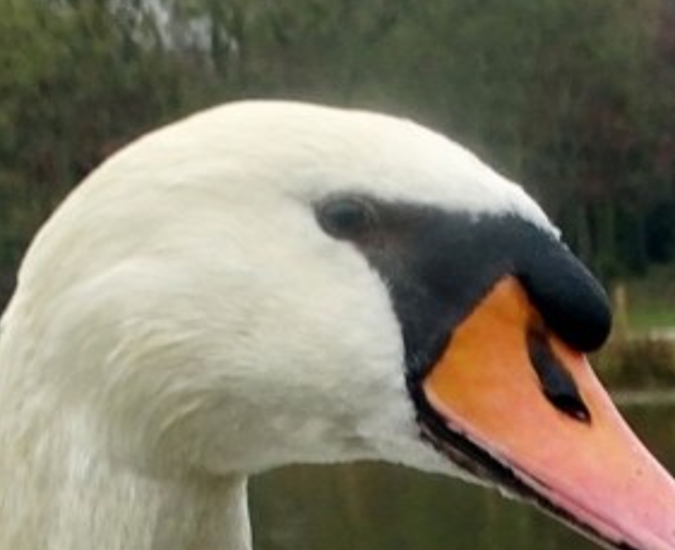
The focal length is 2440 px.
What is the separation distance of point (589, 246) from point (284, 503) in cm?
2659

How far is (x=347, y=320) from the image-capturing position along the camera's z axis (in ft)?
6.96

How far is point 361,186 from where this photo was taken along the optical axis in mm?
2109

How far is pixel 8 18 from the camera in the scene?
38702 mm

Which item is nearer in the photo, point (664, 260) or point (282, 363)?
point (282, 363)

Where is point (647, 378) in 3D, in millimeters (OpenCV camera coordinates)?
(3695, 1230, 28971)

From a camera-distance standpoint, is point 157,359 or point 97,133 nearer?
point 157,359

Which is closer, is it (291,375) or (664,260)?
(291,375)

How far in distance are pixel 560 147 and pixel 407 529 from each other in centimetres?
2432

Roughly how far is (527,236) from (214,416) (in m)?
0.32

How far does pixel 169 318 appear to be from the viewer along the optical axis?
2.13 m

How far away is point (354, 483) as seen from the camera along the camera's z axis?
23.7 metres

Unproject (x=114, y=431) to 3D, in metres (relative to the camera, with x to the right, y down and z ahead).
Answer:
(-0.20, 0.14, 2.15)

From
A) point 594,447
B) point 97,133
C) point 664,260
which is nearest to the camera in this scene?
point 594,447

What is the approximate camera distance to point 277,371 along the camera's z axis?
2133mm

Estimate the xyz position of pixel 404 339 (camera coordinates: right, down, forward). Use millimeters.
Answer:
(58, 56, 2102)

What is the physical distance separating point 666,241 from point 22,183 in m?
14.8

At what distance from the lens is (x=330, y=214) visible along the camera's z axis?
212 centimetres

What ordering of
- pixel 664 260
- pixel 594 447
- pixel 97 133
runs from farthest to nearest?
pixel 664 260
pixel 97 133
pixel 594 447

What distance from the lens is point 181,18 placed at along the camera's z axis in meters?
40.9

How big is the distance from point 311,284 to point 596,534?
33cm

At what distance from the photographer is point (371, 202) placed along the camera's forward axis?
6.92ft

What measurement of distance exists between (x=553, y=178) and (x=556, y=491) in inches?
1633
